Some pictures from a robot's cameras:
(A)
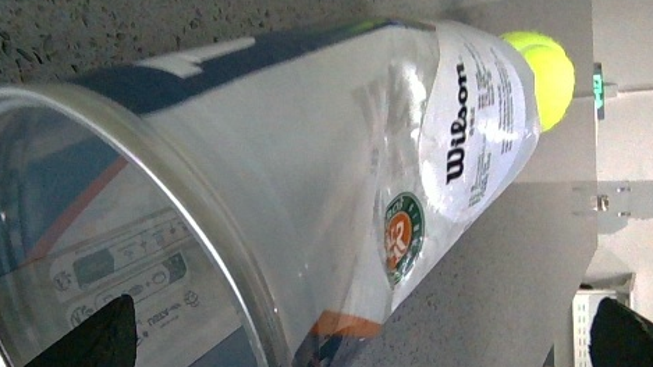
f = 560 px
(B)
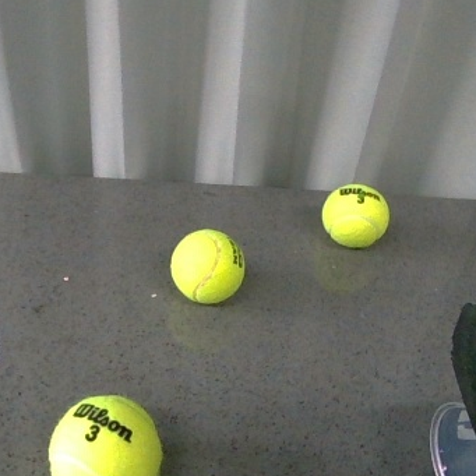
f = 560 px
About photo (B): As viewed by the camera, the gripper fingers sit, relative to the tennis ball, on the right.
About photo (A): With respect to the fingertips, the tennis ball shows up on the right side of the frame.
